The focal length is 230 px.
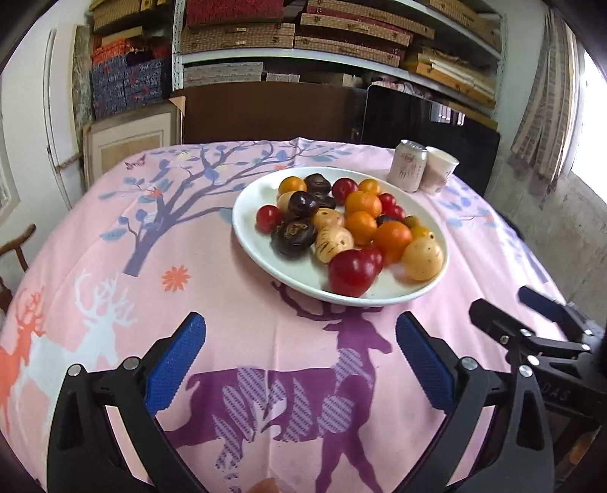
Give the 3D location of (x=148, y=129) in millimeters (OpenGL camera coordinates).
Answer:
(-731, 582, -838)

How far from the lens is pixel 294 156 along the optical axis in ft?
1.50

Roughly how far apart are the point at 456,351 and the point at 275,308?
0.592ft

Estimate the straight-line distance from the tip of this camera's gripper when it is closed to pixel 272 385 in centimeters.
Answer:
6.9

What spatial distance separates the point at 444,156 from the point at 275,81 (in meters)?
0.86

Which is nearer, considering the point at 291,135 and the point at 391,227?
the point at 391,227

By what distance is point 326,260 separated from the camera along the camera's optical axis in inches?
8.43

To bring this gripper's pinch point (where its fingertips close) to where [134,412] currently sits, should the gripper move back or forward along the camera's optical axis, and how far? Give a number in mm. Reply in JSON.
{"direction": "back", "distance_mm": 89}

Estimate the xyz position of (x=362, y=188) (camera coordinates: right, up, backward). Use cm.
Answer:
(8.9, 8.7, -31.3)

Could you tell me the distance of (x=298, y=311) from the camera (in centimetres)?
19.9

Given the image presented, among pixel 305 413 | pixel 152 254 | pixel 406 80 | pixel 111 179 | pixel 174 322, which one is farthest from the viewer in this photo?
pixel 406 80

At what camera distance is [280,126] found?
3.255ft

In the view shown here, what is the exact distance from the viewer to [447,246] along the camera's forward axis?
0.762 feet

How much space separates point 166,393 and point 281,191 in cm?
26.6

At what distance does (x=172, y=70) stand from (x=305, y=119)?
2.462ft

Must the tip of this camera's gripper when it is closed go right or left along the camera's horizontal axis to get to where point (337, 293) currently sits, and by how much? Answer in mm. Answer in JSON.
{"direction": "right", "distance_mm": 31}

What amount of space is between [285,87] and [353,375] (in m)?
1.12

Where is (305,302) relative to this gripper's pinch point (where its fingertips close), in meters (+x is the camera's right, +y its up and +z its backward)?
(0.006, -0.012, -0.077)

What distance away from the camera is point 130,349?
0.482 ft

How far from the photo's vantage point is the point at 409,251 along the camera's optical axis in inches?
8.03

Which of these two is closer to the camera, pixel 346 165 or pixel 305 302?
pixel 305 302

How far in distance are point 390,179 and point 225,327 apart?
392 mm

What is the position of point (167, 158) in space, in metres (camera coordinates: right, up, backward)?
(-0.288, 0.200, -0.422)

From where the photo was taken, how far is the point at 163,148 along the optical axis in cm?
47.7

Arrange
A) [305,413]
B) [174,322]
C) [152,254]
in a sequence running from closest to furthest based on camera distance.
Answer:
1. [305,413]
2. [174,322]
3. [152,254]

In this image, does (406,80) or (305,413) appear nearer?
(305,413)

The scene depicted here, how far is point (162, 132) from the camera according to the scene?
0.86 metres
